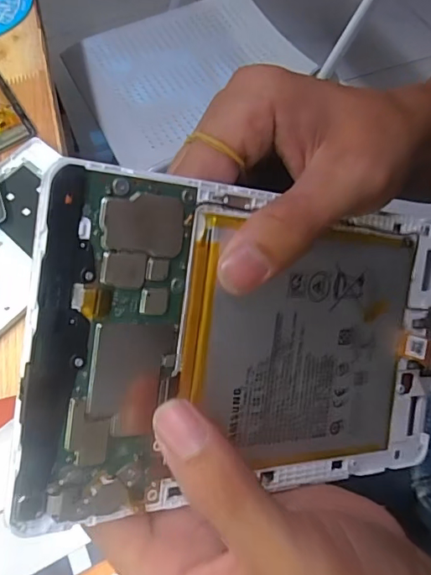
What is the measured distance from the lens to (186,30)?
0.87 m

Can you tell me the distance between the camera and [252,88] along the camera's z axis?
6.93 inches

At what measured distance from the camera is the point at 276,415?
0.21 meters

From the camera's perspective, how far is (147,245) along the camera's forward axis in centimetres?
16.3

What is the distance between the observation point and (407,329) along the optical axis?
0.25 meters

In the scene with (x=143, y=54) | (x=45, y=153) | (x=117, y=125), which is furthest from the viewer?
(x=143, y=54)

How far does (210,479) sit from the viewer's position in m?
0.15

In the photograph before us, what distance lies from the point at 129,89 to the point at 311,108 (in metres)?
0.70

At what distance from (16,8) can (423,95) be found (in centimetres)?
43.8

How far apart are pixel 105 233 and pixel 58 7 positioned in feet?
5.10

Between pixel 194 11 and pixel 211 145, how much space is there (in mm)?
845

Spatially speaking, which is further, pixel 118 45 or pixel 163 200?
pixel 118 45

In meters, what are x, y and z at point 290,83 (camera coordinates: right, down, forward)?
(0.027, -0.077, 0.179)

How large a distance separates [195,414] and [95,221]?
0.232ft

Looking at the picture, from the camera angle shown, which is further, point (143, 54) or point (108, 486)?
point (143, 54)

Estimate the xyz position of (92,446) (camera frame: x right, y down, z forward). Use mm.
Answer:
(-42, 52, 164)

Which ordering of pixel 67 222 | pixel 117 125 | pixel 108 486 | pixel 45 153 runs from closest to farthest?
pixel 67 222
pixel 108 486
pixel 45 153
pixel 117 125

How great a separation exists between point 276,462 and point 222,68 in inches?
30.85

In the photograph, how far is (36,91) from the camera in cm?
40.9

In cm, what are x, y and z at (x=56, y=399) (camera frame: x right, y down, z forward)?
(-5.2, 3.5, 15.5)

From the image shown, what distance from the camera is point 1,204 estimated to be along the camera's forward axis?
35.2 centimetres

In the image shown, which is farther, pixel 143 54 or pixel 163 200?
pixel 143 54

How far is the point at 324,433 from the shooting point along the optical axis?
22.6 centimetres
